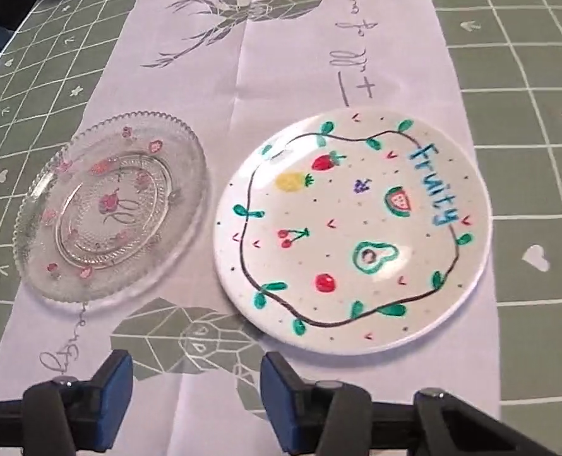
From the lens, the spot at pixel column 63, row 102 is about 15.7 inches away.
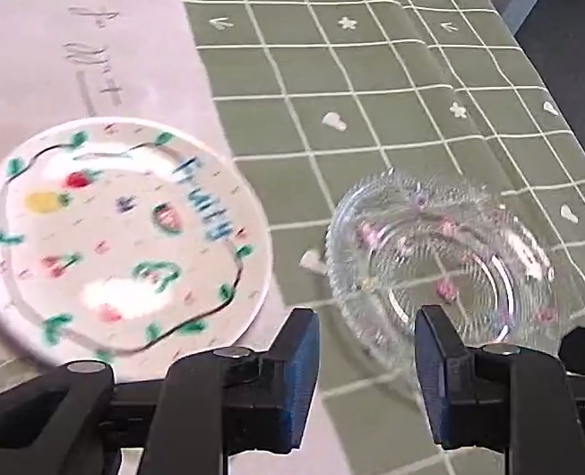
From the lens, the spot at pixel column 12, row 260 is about 11.8 inches away.
